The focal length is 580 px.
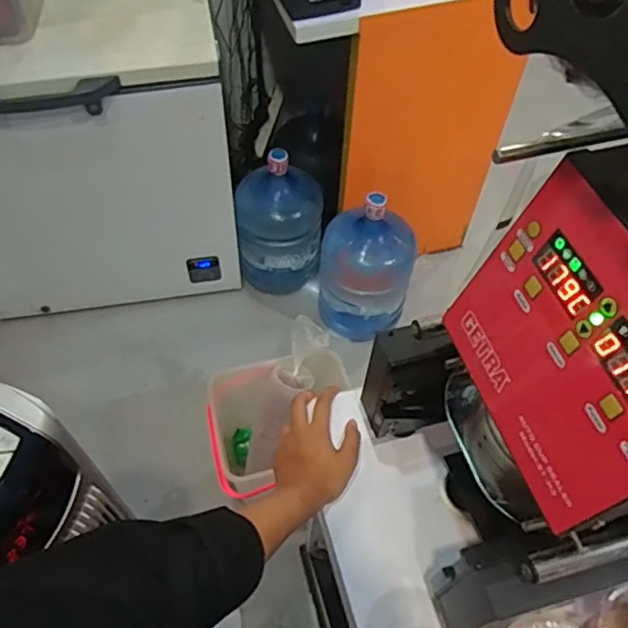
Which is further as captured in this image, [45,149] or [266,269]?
[266,269]

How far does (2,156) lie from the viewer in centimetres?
136.6

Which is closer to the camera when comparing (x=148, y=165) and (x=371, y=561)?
(x=371, y=561)

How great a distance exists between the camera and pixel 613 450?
0.356 metres

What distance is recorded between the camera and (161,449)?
5.468ft

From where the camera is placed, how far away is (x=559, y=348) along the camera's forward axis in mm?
385

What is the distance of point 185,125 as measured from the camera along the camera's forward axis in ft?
4.509

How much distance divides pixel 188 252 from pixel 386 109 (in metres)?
0.700

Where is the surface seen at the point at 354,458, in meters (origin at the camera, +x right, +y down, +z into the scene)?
(0.045, 0.166, 0.677)

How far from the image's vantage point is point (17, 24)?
1.295 m

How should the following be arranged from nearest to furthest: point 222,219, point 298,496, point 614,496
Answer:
point 614,496, point 298,496, point 222,219

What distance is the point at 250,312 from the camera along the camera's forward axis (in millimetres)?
1764

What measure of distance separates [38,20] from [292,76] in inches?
35.20

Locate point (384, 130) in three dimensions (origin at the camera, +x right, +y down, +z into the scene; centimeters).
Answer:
(18.0, -47.4, 151.6)

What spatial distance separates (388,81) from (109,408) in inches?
46.96

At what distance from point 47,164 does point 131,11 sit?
427mm

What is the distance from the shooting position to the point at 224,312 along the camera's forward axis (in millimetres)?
1784

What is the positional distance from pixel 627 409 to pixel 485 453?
7.37 inches

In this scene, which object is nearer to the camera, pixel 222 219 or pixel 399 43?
pixel 399 43

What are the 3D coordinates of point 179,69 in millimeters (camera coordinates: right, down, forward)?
(-299, -541, 1258)

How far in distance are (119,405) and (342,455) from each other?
3.991ft

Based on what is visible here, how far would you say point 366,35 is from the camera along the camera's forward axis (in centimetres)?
132.1

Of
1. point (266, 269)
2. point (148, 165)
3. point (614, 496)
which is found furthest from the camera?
point (266, 269)
